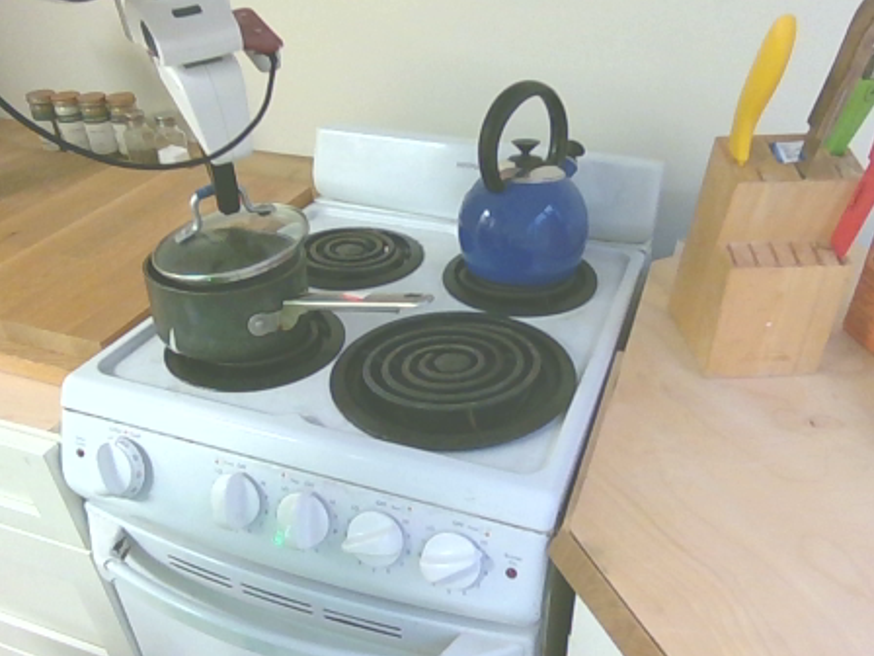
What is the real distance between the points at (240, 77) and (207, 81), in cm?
2.5
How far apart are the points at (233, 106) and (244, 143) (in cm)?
3.0
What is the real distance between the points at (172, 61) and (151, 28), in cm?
2.9
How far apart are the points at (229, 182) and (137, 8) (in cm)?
17.5
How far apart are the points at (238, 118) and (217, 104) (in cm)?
1.9
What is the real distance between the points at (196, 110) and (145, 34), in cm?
6.6
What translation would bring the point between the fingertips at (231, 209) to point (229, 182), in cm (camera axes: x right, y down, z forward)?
0.7, -1.9, -3.2
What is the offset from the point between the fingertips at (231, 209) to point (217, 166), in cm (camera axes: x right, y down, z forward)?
0.2, -2.9, -5.0
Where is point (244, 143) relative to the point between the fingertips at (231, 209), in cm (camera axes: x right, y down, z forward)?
5.1, -2.5, -13.9
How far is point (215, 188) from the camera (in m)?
0.707
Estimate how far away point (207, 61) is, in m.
0.572
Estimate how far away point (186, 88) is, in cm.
56.5
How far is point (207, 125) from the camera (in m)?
0.582
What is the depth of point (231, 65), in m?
0.575
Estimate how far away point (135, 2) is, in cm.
56.7
